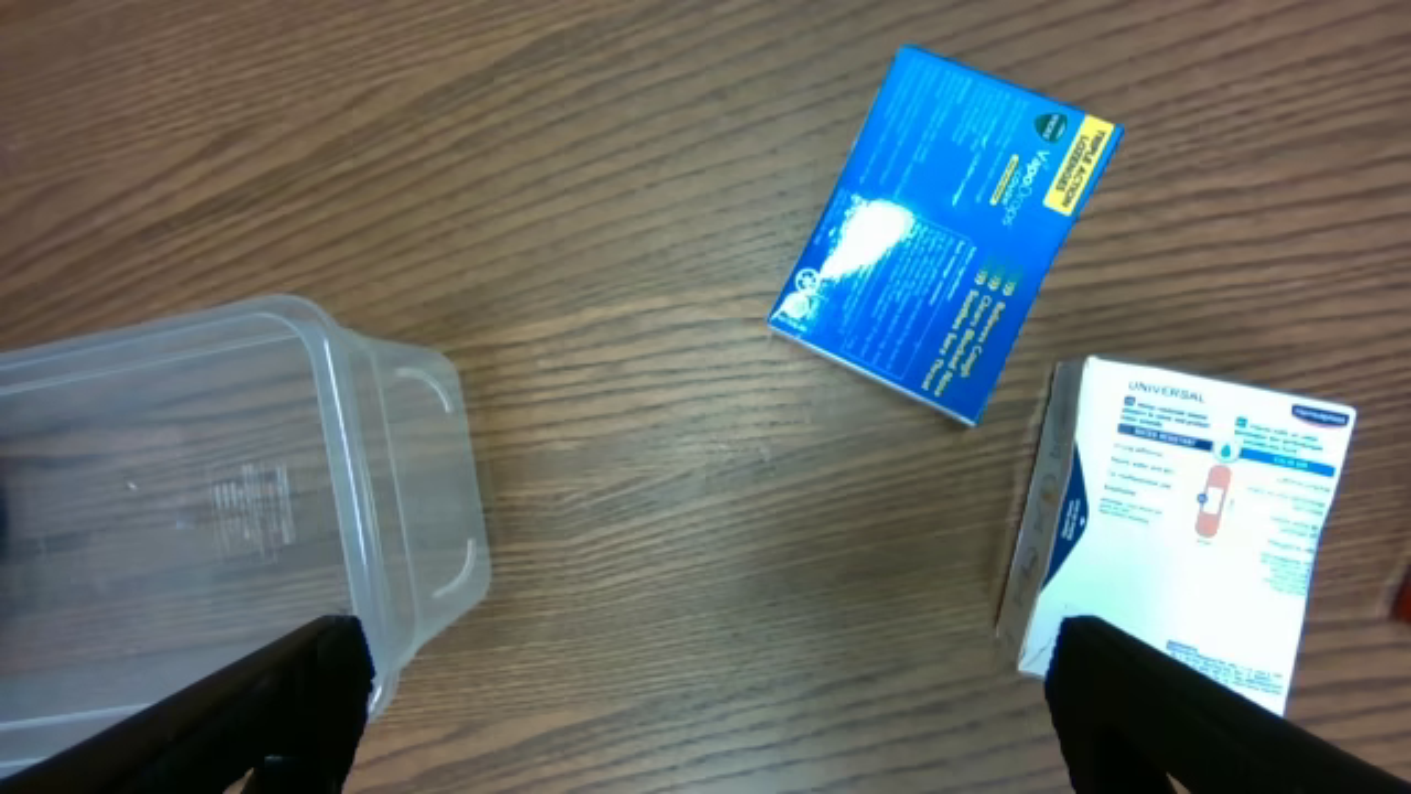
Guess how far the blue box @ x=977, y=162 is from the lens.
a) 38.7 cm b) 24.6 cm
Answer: b
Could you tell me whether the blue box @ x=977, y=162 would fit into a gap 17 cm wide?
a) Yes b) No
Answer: a
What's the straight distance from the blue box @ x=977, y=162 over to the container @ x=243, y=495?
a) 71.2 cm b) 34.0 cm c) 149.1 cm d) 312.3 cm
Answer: b
